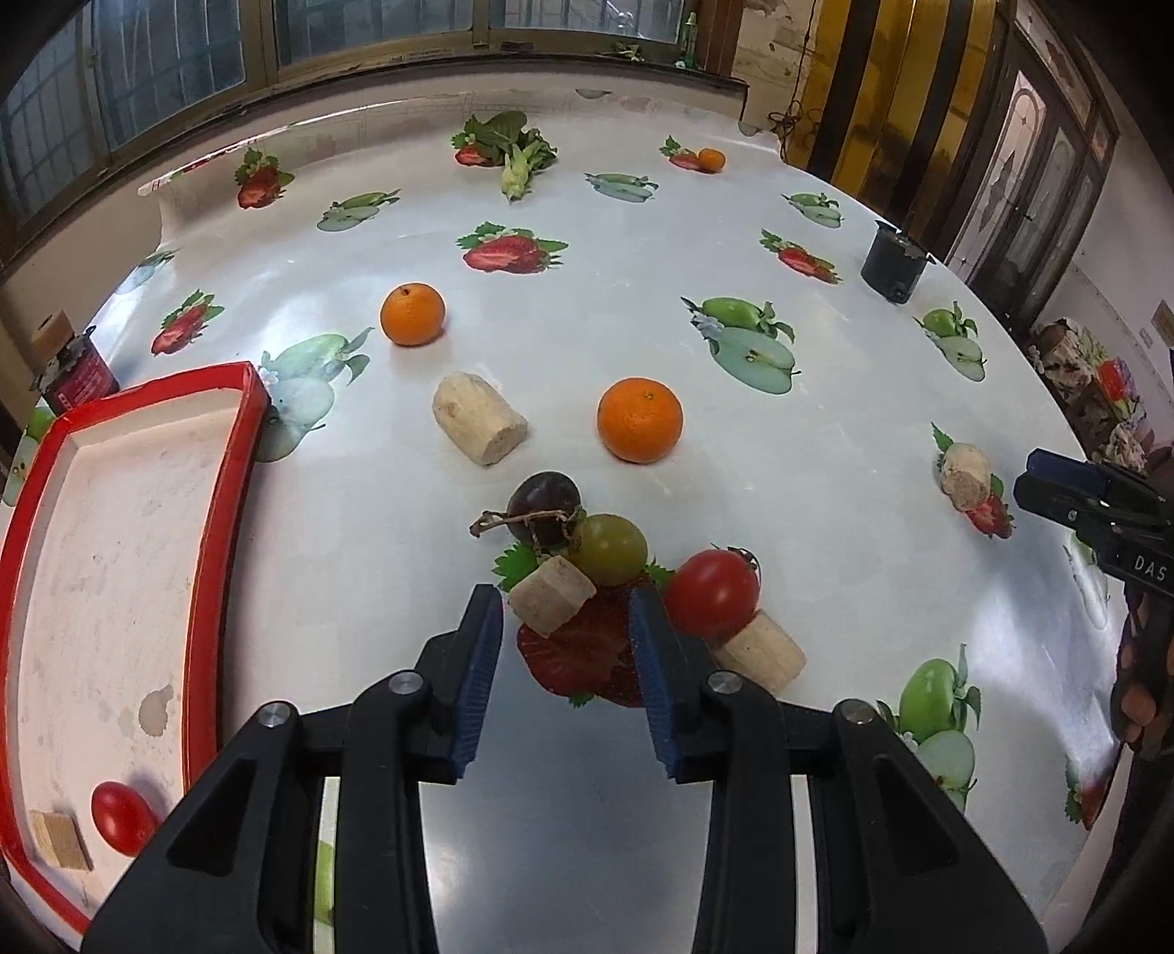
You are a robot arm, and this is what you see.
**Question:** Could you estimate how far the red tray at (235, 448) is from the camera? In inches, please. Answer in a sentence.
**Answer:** The distance between the lens and the red tray at (235, 448) is 6.2 in.

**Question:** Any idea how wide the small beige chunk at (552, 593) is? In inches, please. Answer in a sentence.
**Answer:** Side to side, the width of the small beige chunk at (552, 593) is about 1.0 in.

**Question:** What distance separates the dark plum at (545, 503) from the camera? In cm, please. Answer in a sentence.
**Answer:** The range from the camera to the dark plum at (545, 503) is 15.6 cm.

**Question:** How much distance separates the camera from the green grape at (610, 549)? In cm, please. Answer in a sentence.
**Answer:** Along the camera's viewing axis, the green grape at (610, 549) is 15.1 cm out.

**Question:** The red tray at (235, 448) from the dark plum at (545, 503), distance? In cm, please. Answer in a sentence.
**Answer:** The actual distance between the red tray at (235, 448) and the dark plum at (545, 503) is close to 13.7 cm.

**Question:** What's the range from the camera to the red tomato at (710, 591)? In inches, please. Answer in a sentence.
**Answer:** The red tomato at (710, 591) has a depth from the camera of 5.4 in.

